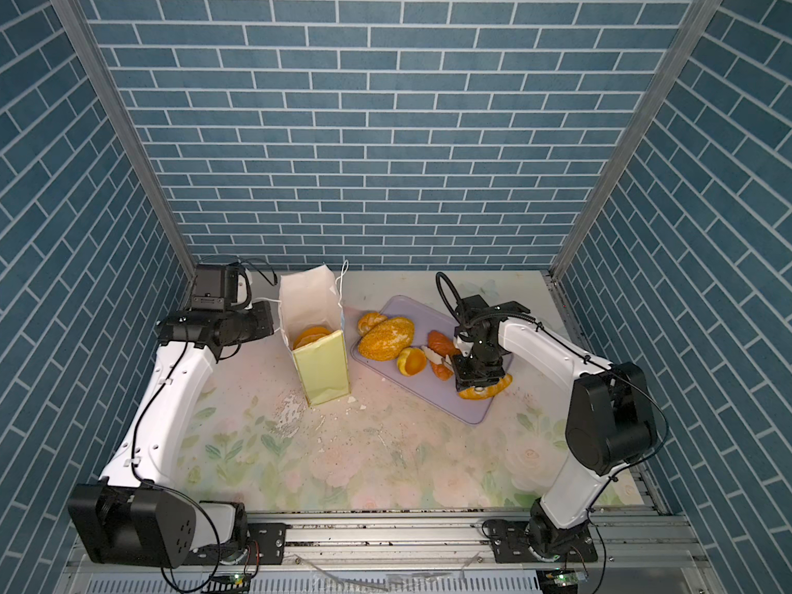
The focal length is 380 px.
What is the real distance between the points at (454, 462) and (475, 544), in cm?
15.9
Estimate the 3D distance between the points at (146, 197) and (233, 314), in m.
0.62
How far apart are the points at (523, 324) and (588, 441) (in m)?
0.20
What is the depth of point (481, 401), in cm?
94.2
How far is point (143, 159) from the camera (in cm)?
96.6
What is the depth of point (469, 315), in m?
0.78
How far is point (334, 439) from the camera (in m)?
0.89
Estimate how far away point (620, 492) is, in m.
0.82
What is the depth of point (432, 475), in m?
0.84
